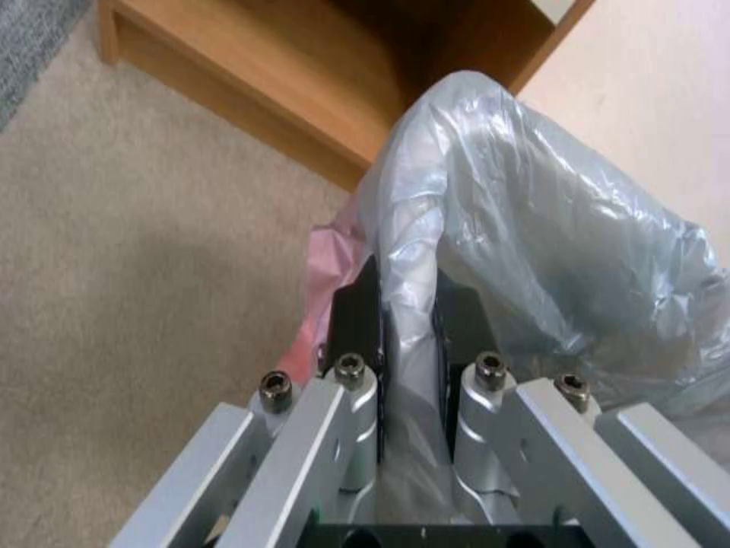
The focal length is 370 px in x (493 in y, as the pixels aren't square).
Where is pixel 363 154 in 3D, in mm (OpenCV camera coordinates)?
(-2, -109, 456)

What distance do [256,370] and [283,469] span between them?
0.317 m

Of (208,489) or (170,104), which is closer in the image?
(208,489)

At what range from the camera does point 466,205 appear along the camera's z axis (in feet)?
0.504

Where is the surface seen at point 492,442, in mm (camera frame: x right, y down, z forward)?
(30, 30, 88)

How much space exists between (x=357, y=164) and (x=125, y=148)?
255mm

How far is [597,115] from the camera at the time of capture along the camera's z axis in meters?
0.792

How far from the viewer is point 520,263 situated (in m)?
0.177

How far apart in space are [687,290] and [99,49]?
1.761ft

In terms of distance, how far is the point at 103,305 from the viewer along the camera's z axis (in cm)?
32.2

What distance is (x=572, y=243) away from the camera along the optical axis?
16.9cm

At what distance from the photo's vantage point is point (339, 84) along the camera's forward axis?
0.478 m

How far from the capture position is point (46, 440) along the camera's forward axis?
0.894 feet

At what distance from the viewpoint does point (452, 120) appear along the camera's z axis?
0.134m

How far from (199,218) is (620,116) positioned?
848 millimetres

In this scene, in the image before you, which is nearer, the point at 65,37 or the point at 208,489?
the point at 208,489

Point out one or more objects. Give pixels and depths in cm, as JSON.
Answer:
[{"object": "bag", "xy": [533, 229], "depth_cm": 16.7}]

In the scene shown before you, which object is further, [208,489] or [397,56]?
[397,56]
